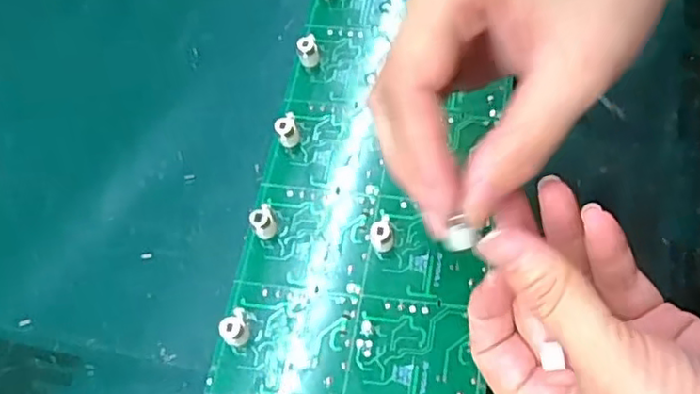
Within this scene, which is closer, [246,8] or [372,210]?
[372,210]

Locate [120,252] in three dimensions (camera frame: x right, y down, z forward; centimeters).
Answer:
(-10.0, 2.5, 30.0)

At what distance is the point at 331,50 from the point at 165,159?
9.6cm

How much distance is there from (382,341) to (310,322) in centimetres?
3.1

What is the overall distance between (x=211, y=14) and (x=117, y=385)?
0.20 meters

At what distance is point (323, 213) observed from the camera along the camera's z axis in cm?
28.3

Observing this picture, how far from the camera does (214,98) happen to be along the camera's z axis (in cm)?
32.9

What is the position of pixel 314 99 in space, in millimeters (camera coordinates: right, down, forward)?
(-15, -47, 312)

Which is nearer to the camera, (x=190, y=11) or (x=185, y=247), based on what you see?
(x=185, y=247)

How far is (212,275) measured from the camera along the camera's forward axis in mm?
287

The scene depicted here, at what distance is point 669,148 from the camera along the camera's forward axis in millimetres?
278

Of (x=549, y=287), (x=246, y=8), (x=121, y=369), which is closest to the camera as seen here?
(x=549, y=287)

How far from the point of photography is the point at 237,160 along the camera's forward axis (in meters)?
0.31

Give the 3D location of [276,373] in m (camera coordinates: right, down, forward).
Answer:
(-0.027, 0.069, 0.255)

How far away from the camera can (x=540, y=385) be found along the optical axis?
208mm

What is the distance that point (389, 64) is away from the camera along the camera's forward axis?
0.617 feet

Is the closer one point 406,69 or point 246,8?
point 406,69

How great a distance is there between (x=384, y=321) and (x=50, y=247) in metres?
0.16

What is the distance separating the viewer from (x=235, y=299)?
0.28 m

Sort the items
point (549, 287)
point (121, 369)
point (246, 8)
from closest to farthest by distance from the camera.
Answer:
point (549, 287), point (121, 369), point (246, 8)

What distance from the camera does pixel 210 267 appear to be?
28.9 cm

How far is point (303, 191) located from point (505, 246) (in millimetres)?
128

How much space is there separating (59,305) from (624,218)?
24.8 centimetres
